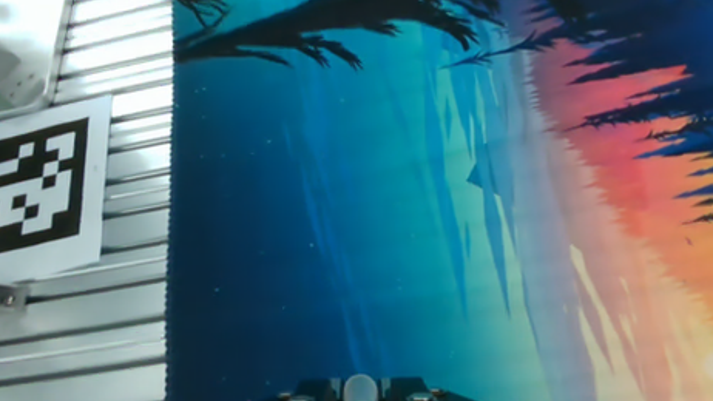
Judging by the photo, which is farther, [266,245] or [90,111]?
[90,111]

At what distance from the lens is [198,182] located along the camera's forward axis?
0.705 meters

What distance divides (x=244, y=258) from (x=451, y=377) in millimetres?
223

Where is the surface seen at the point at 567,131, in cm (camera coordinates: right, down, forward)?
(19.0, -6.2, 62.8)

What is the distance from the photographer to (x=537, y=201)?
603 millimetres

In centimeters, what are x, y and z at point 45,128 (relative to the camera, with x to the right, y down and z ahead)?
(-35.0, -8.1, 79.5)

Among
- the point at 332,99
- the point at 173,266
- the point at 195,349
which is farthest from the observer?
the point at 332,99

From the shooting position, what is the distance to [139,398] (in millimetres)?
608

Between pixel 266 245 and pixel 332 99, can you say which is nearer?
pixel 266 245

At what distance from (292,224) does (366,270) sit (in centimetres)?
9.0

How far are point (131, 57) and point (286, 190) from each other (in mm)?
285

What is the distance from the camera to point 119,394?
61.5 centimetres

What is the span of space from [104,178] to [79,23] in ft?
0.802

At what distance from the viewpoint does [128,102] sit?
2.570 feet

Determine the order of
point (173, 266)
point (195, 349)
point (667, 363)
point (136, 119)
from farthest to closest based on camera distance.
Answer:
point (136, 119) > point (173, 266) > point (195, 349) > point (667, 363)

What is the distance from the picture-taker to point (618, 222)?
57.6cm

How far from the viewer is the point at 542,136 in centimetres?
63.2

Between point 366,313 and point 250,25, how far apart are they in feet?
1.242

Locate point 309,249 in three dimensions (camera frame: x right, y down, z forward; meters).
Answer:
(-0.043, 0.045, 0.637)

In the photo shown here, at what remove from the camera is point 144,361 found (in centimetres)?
62.4

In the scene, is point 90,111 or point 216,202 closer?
point 216,202

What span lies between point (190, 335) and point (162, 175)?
183mm

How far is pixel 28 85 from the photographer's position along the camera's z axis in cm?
81.5
